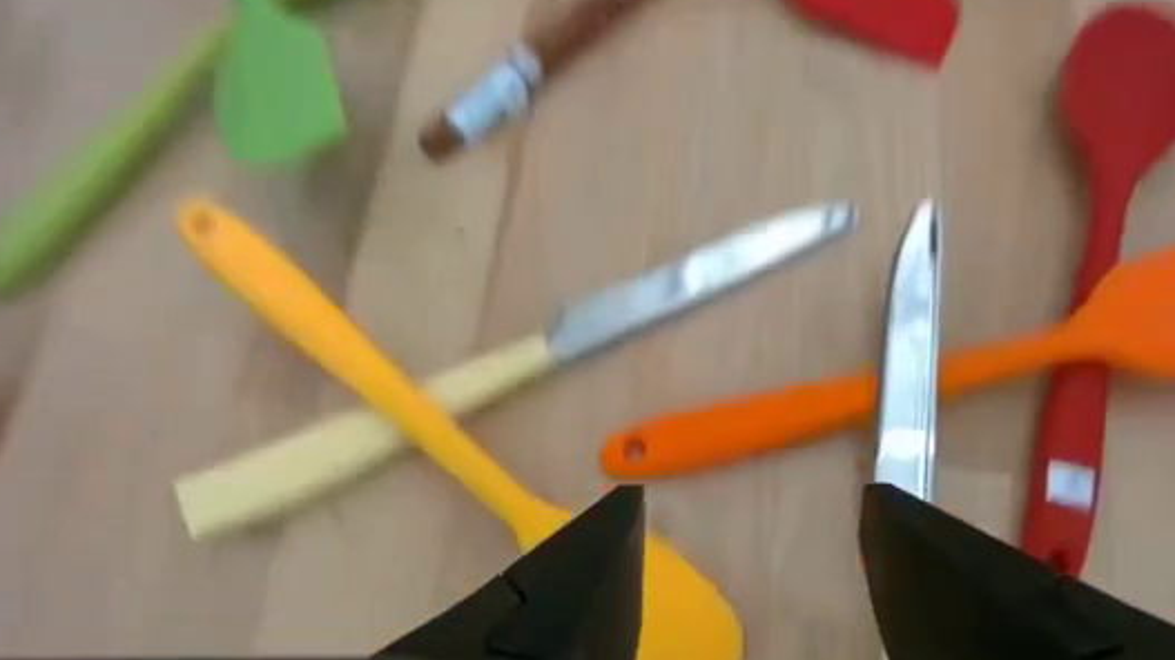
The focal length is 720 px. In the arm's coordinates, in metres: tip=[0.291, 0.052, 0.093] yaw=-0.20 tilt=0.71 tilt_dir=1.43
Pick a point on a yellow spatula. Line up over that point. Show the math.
Yellow spatula: pixel (480, 469)
Where the gripper would land: (738, 579)
Error right in the picture ~ -0.072 m
Error up in the picture ~ 0.029 m
Picture right, in the arm's axes = (cos(yaw), sin(yaw)) = (cos(-0.20), sin(-0.20)) = (0.980, -0.199)
Picture up, in the arm's axes = (-sin(yaw), cos(yaw)) = (0.199, 0.980)
Move = error right * picture right + error up * picture up = -0.072 * (0.980, -0.199) + 0.029 * (0.199, 0.980) = (-0.065, 0.043) m
New position = tip + move = (0.291, 0.052) + (-0.065, 0.043) = (0.226, 0.095) m
Distance to move = sqrt((-0.065)**2 + 0.043**2) = 0.078 m
Lined up before the move (within 0.02 m)? 0.078 >= 0.02, so no
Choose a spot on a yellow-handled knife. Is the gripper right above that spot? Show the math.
Yellow-handled knife: pixel (908, 366)
Where the gripper would land: (738, 579)
Error right in the picture ~ 0.050 m
Error up in the picture ~ 0.057 m
Picture right, in the arm's axes = (cos(yaw), sin(yaw)) = (cos(-0.20), sin(-0.20)) = (0.980, -0.199)
Picture up, in the arm's axes = (-sin(yaw), cos(yaw)) = (0.199, 0.980)
Move = error right * picture right + error up * picture up = 0.050 * (0.980, -0.199) + 0.057 * (0.199, 0.980) = (0.060, 0.046) m
New position = tip + move = (0.291, 0.052) + (0.060, 0.046) = (0.351, 0.098) m
Distance to move = sqrt(0.060**2 + 0.046**2) = 0.076 m
Lined up (within 0.02 m)? 0.076 >= 0.02, so no
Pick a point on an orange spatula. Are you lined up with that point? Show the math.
Orange spatula: pixel (1013, 351)
Where the gripper would land: (738, 579)
Error right in the picture ~ 0.079 m
Error up in the picture ~ 0.061 m
Picture right, in the arm's axes = (cos(yaw), sin(yaw)) = (cos(-0.20), sin(-0.20)) = (0.980, -0.199)
Picture up, in the arm's axes = (-sin(yaw), cos(yaw)) = (0.199, 0.980)
Move = error right * picture right + error up * picture up = 0.079 * (0.980, -0.199) + 0.061 * (0.199, 0.980) = (0.090, 0.044) m
New position = tip + move = (0.291, 0.052) + (0.090, 0.044) = (0.381, 0.096) m
Distance to move = sqrt(0.090**2 + 0.044**2) = 0.100 m
Lined up (within 0.02 m)? 0.100 >= 0.02, so no
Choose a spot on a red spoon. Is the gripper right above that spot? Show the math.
Red spoon: pixel (1102, 250)
Where the gripper would land: (738, 579)
Error right in the picture ~ 0.113 m
Error up in the picture ~ 0.095 m
Picture right, in the arm's axes = (cos(yaw), sin(yaw)) = (cos(-0.20), sin(-0.20)) = (0.980, -0.199)
Picture up, in the arm's axes = (-sin(yaw), cos(yaw)) = (0.199, 0.980)
Move = error right * picture right + error up * picture up = 0.113 * (0.980, -0.199) + 0.095 * (0.199, 0.980) = (0.130, 0.071) m
New position = tip + move = (0.291, 0.052) + (0.130, 0.071) = (0.421, 0.123) m
Distance to move = sqrt(0.130**2 + 0.071**2) = 0.148 m
Lined up (within 0.02 m)? 0.148 >= 0.02, so no
